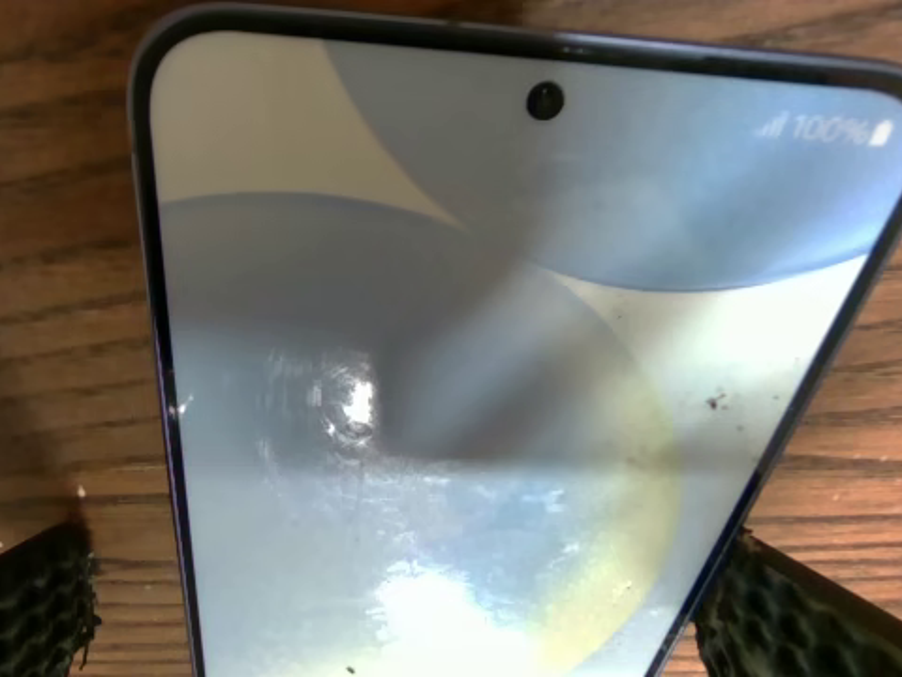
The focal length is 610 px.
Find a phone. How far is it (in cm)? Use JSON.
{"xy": [519, 243], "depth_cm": 6.3}
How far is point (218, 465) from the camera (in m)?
0.079
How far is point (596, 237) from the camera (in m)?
0.063
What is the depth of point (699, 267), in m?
0.065
